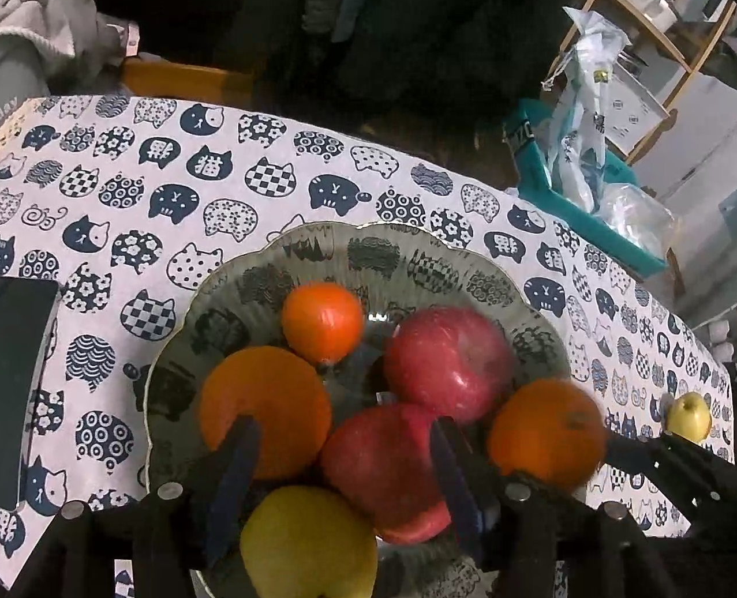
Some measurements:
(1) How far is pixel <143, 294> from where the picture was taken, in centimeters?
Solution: 20.3
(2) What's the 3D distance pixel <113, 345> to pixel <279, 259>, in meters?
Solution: 0.128
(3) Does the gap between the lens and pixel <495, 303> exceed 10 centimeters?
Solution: Yes.
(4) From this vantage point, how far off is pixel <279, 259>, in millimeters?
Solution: 241
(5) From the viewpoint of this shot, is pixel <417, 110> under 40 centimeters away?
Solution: No.
